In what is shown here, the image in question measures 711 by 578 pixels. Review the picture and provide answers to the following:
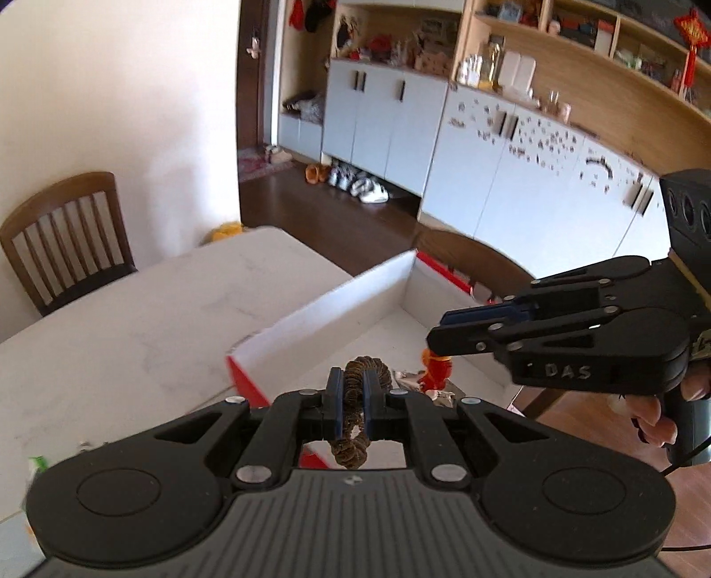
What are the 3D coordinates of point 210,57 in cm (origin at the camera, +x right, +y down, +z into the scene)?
(-48.1, -80.7, 82.4)

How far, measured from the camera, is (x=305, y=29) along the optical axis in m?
2.112

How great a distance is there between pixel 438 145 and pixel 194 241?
4.721ft

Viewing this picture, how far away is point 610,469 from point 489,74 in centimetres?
214.0

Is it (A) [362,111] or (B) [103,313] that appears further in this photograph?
(A) [362,111]

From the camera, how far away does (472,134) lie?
1596 millimetres

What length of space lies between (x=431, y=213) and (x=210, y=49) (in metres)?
1.625

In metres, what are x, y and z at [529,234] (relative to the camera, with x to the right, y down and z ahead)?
(0.984, -0.349, 1.653)

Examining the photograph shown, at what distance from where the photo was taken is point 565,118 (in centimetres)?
135.5

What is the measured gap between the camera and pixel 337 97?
2.094 meters

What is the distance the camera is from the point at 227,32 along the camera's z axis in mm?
794

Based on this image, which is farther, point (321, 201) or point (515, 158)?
point (321, 201)

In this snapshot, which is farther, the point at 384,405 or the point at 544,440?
the point at 384,405

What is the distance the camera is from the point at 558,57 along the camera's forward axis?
1234 millimetres

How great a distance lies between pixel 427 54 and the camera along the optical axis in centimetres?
163.1

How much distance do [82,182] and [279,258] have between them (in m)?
0.786

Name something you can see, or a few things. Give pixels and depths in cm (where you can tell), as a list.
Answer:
- brown braided ring [355, 376]
- red box [242, 378]: 28.1 cm

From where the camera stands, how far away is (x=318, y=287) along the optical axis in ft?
1.655
